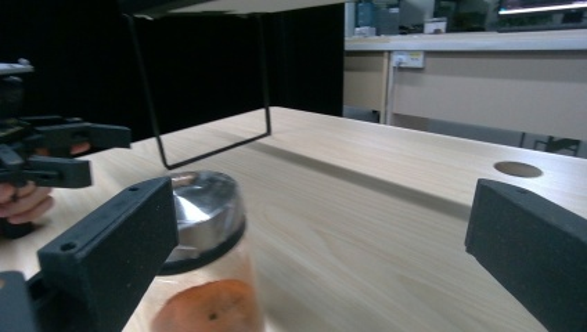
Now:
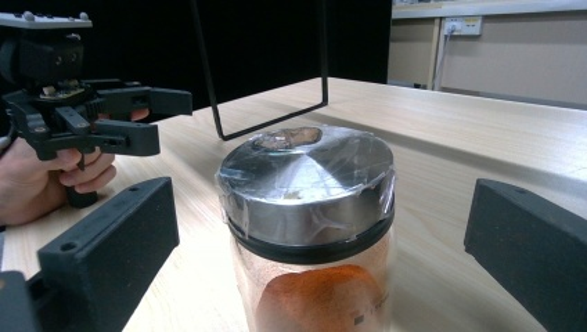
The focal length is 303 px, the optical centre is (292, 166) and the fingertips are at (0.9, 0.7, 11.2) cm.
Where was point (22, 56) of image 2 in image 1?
out of view
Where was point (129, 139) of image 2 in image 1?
[62, 173]
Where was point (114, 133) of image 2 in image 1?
[47, 168]
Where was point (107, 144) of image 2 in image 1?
[39, 179]
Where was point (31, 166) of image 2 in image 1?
out of view
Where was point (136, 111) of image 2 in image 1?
[76, 145]
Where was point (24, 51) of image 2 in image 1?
out of view
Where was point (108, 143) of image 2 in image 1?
[40, 177]
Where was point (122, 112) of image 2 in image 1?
[62, 146]
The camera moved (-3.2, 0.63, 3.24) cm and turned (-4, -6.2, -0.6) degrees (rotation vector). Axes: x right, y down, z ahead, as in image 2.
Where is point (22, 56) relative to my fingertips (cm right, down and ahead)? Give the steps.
Match in image 1: out of view, so can't triangulate
Estimated depth ≈ 17.6 cm
Right of the camera ≈ -15.9 cm
Down from the camera ≈ -6.5 cm
From the fingertips = (right, down, depth) - fingertips = (-15.9, -6.5, 17.6) - (0.9, 0.7, 11.2) = (-16.8, -7.2, 6.4) cm
Between the fingers? no
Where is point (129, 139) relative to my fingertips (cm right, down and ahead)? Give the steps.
Match in image 1: (62, 173)
Lens distortion: small, but the parallax is too slight for a reliable depth
Estimated depth ≈ 18.1 cm
Right of the camera ≈ -9.9 cm
Down from the camera ≈ -1.6 cm
From the fingertips = (right, down, depth) - fingertips = (-9.9, -1.6, 18.1) - (0.9, 0.7, 11.2) = (-10.8, -2.3, 6.9) cm
Between the fingers? no
